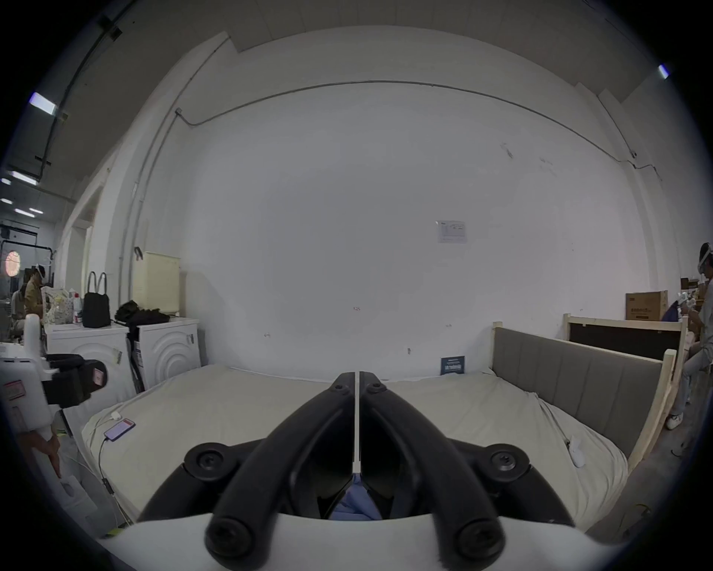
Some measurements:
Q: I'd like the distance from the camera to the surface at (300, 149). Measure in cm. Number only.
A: 148
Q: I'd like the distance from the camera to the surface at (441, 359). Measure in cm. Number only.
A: 130
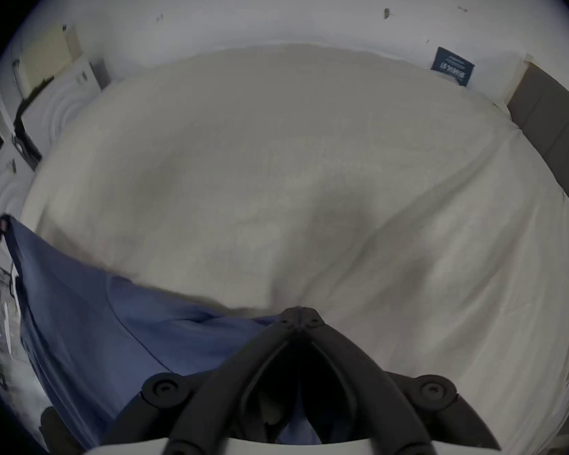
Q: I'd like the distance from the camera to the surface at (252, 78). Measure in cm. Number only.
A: 29
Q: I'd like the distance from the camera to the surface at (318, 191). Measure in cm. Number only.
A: 16
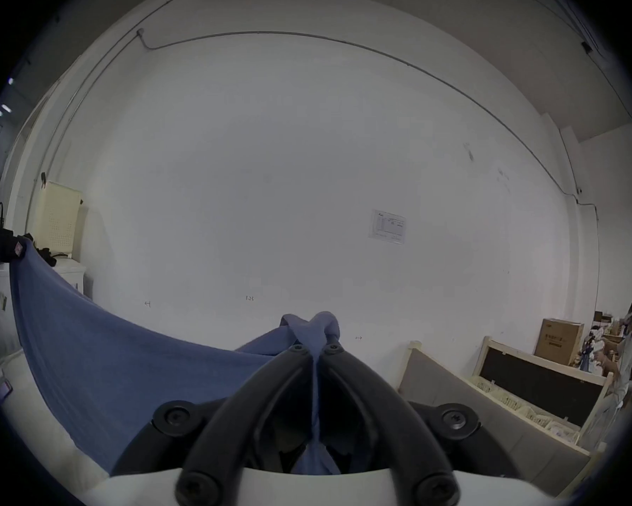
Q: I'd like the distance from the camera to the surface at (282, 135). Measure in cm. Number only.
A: 103
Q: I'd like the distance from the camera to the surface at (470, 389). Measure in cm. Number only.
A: 49
